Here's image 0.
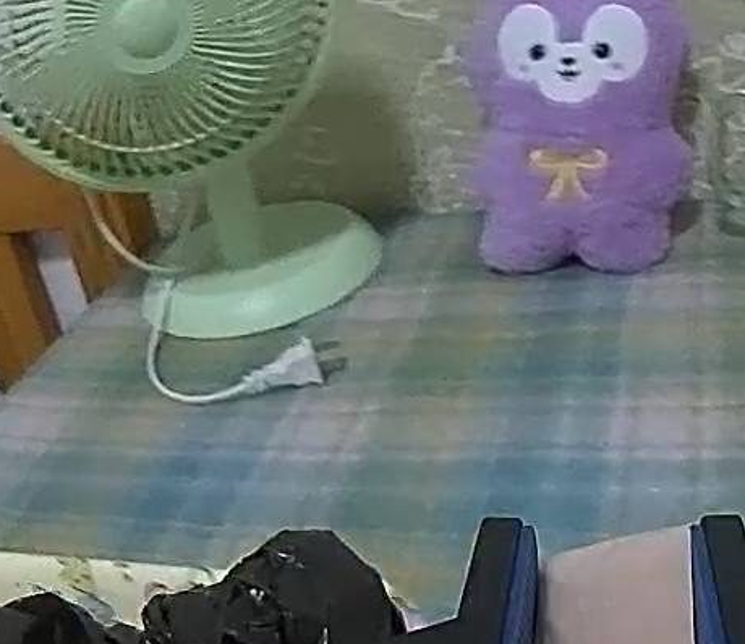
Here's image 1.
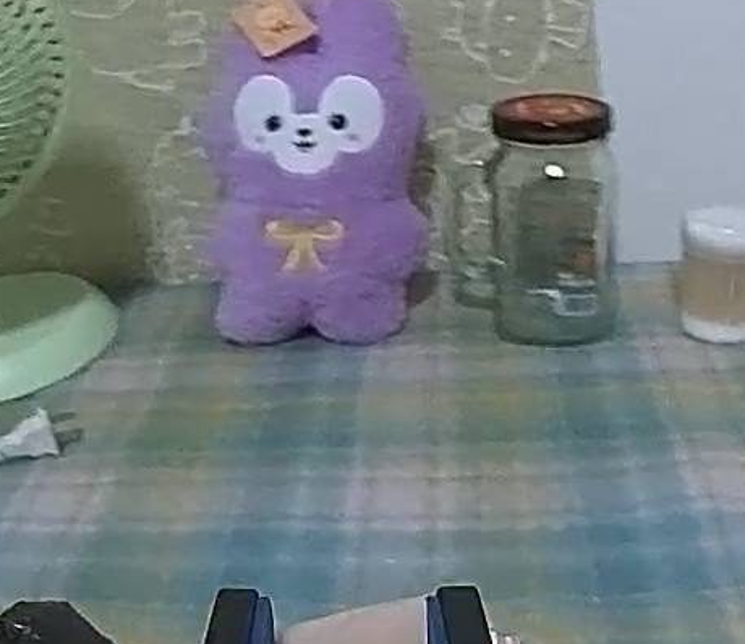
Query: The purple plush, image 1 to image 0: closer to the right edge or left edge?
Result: right edge
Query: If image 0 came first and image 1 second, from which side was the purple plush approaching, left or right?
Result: right
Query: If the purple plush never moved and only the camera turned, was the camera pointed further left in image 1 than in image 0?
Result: no
